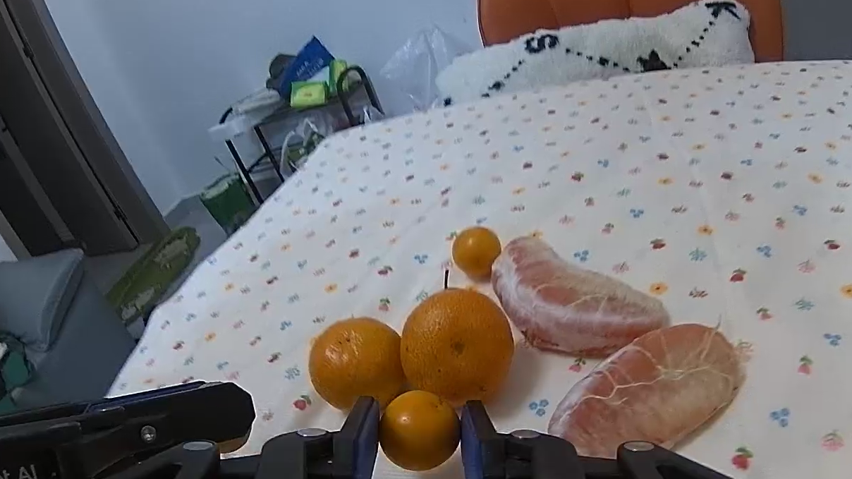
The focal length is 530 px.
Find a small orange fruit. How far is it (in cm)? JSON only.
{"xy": [417, 425], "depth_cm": 12.4}
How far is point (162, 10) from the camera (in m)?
1.910
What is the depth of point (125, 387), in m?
0.287
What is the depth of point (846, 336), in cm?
15.1
